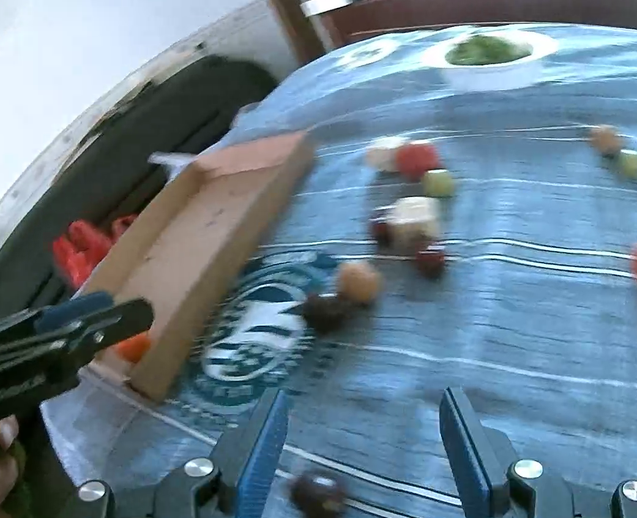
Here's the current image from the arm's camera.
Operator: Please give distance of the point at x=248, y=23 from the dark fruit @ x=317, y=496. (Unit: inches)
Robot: 69.9 in
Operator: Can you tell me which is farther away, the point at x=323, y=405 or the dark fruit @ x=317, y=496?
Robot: the point at x=323, y=405
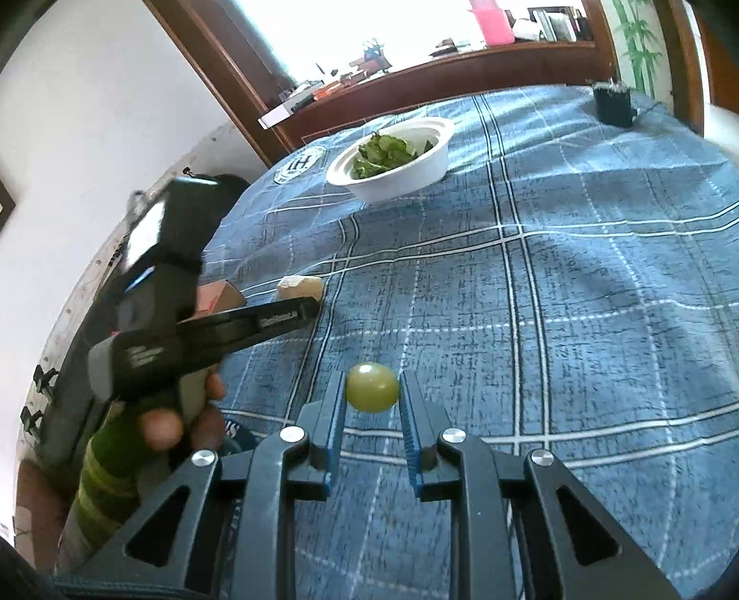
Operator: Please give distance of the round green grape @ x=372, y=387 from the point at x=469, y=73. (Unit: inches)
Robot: 28.7 in
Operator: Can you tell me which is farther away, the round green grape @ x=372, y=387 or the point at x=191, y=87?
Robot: the point at x=191, y=87
